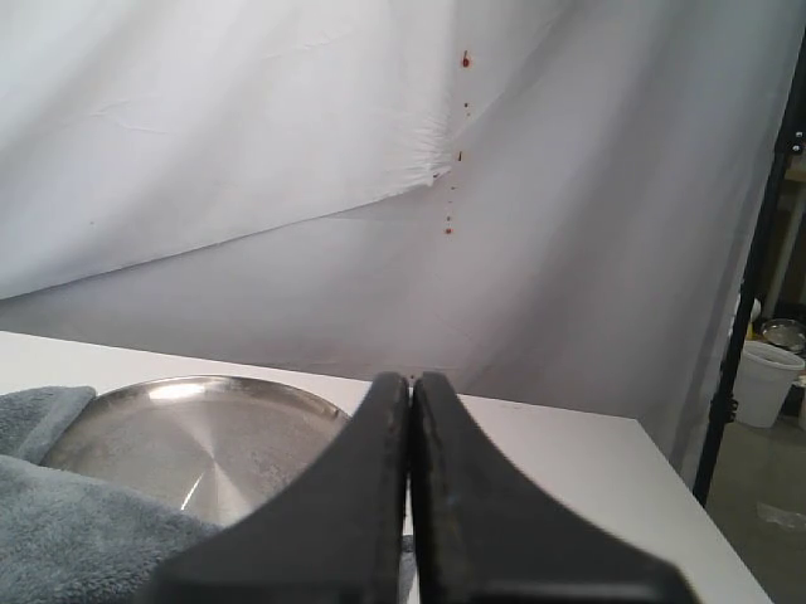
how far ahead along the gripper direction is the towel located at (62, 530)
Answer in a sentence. The gripper's remaining advance to be level with the towel located at (62, 530) is 14.7 centimeters.
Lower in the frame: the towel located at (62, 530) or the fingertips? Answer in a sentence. In the frame, the towel located at (62, 530) appears lower than the fingertips.
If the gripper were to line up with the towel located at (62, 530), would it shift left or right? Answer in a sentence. To reach the towel located at (62, 530), the hand has to go left.
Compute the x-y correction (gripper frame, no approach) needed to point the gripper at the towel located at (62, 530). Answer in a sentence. The sideways and vertical offset from the gripper's axis to the towel located at (62, 530) is 16.7 centimeters left and 15.1 centimeters down.
